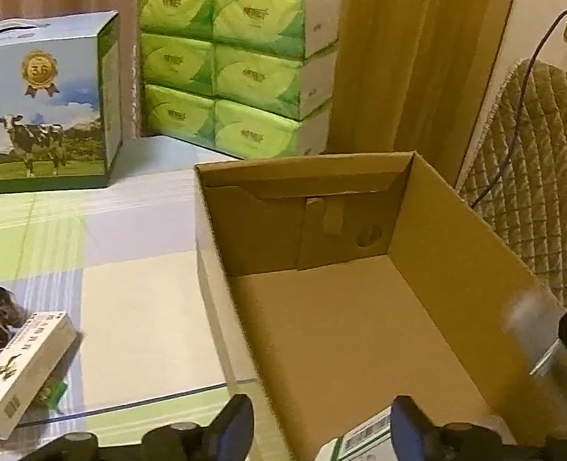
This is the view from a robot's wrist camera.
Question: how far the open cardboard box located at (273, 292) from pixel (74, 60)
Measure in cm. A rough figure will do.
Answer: 34 centimetres.

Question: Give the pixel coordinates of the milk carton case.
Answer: (15, 111)

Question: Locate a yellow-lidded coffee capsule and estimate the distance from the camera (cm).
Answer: I can't spot any yellow-lidded coffee capsule.

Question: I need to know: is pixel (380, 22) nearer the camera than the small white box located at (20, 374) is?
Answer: Nope.

